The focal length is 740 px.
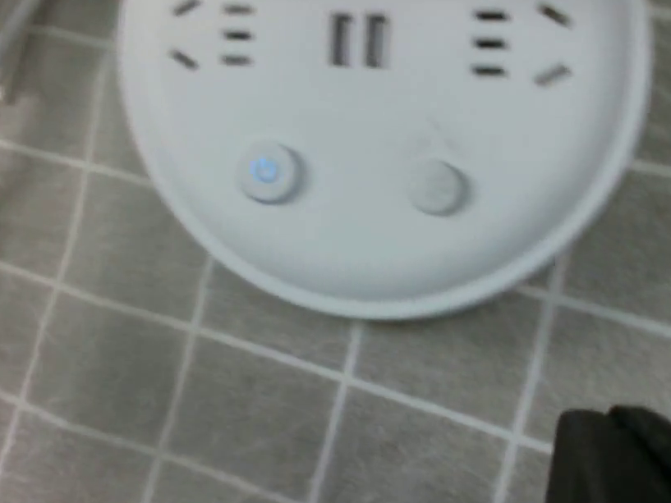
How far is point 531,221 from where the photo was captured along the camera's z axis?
17.5cm

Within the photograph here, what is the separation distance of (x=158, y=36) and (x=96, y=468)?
127 millimetres

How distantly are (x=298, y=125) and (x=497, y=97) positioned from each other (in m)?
0.05

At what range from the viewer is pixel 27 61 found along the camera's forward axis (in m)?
0.24

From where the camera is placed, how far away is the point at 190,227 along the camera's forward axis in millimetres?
194

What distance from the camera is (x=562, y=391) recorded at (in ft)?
0.65

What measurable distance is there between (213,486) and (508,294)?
0.333ft

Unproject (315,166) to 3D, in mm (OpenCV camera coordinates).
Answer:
(-5, -21, 184)

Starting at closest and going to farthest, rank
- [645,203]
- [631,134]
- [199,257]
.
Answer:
[631,134] < [645,203] < [199,257]

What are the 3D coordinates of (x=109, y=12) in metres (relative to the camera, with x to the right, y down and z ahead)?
(-0.070, -0.074, 0.233)

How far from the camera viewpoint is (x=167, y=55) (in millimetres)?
195

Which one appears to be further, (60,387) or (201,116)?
(60,387)

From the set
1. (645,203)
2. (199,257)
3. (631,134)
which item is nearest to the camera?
(631,134)

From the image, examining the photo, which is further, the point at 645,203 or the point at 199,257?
the point at 199,257

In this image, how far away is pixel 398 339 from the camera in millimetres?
207

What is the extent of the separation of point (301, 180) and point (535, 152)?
0.06m

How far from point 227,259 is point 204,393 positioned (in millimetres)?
49

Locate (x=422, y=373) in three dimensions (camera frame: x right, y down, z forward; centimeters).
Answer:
(2.4, 3.4, 20.5)

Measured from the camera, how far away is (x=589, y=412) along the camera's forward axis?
10.6 cm

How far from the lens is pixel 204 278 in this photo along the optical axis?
221mm

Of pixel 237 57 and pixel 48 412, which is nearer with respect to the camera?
pixel 237 57

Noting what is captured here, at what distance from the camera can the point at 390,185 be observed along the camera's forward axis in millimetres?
180

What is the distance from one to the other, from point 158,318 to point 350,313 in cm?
6.9
